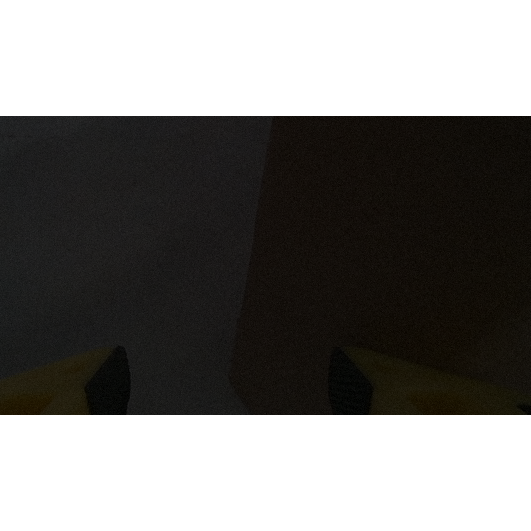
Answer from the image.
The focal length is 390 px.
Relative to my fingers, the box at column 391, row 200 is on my right.
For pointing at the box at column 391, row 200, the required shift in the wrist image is up.
